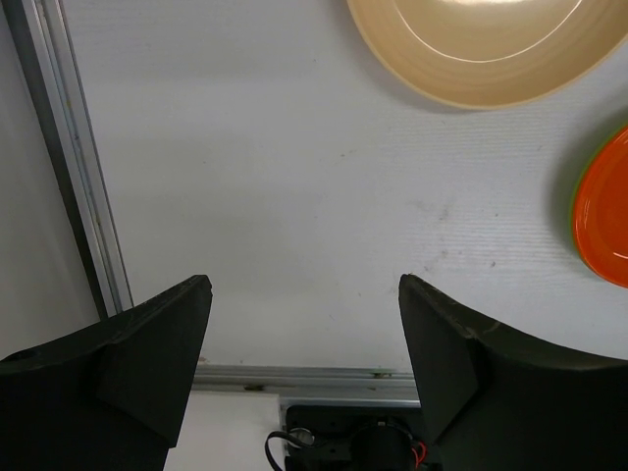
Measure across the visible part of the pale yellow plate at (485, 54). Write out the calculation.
True span ≈ 14.5 cm
Edges: (375, 54), (607, 54)
Span in the image = 607 − 375 = 232 px
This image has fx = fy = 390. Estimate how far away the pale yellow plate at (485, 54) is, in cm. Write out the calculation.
Distance from the camera = focal length × true span / span in the image = 390 × 14.5 / 232 = 24.4 cm
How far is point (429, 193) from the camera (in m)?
0.306
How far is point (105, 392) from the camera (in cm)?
7.7
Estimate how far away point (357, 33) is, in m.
0.265
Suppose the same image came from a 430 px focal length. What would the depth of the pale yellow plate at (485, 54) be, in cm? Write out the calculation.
Distance from the camera = focal length × true span / span in the image = 430 × 14.5 / 232 = 26.9 cm
